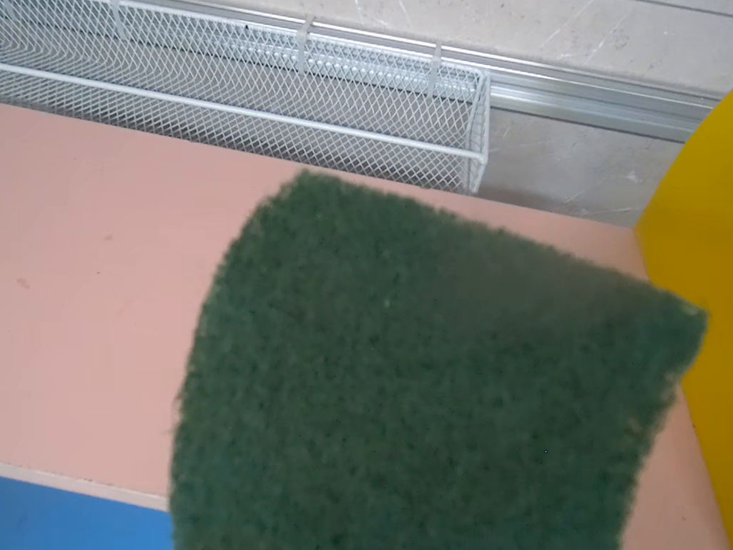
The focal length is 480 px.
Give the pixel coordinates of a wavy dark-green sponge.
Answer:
[415,408]

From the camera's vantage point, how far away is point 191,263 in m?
0.234

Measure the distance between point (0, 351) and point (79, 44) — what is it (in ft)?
1.031

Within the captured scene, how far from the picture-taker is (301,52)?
387 millimetres

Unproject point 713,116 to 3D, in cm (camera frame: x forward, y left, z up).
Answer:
(23.9, -17.3, 7.3)

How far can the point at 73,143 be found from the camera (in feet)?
0.943

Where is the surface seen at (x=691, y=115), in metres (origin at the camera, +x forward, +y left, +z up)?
(0.385, -0.262, 0.118)

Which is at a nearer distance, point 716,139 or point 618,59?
point 716,139

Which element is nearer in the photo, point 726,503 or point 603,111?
point 726,503

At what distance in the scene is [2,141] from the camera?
0.281 metres

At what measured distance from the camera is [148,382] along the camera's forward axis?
0.613 ft

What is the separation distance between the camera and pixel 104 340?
0.199m

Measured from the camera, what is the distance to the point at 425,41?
39.4 cm

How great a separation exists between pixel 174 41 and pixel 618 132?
0.375 meters

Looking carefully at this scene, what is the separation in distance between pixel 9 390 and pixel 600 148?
0.451m

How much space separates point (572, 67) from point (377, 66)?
0.159m

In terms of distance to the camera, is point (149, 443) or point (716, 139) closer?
point (149, 443)

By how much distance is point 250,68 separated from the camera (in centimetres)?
40.2
